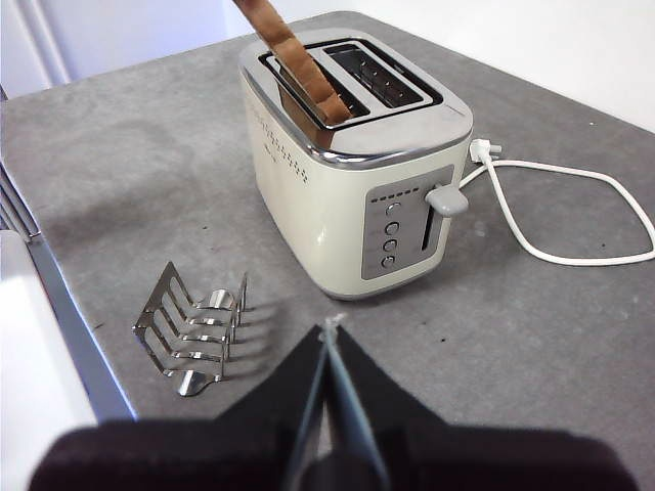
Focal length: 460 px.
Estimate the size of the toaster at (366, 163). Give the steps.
Actual size: about 27.9 cm
Opposite edges: (345, 29), (386, 289)
Size in pixels = sqrt((386 - 345)^2 + (289 - 29)^2) = 263 px
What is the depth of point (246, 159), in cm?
64.6
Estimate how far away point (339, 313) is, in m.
0.458
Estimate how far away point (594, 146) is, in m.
0.666
